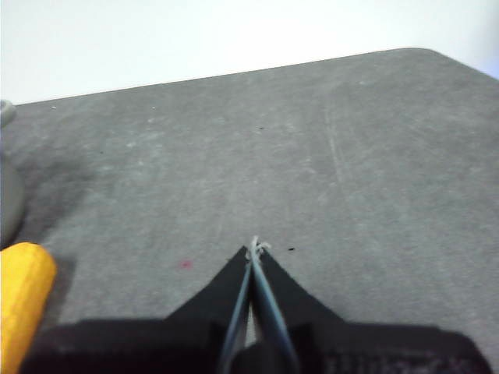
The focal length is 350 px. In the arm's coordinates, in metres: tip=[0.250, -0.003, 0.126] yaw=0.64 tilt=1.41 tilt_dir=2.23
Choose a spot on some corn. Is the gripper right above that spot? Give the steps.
Corn: at (23, 299)
Where the gripper would land: below the image
Offset right in the image ≈ -0.172 m
Offset up in the image ≈ 0.070 m
Image right, in the arm's axes = (cos(yaw), sin(yaw)) = (cos(0.64), sin(0.64)) = (0.802, 0.597)
Image up, in the arm's axes = (-sin(yaw), cos(yaw)) = (-0.597, 0.802)
Move = offset right × image right + offset up × image up = -0.172 × (0.802, 0.597) + 0.070 × (-0.597, 0.802) = (-0.180, -0.047) m
Goal = tip + move = (0.250, -0.003) + (-0.180, -0.047) = (0.070, -0.050) m
Distance to move = √((-0.180)² + (-0.047)²) = 0.186 m
Lined up (within 0.02 m)? 0.186 ≥ 0.02, so no
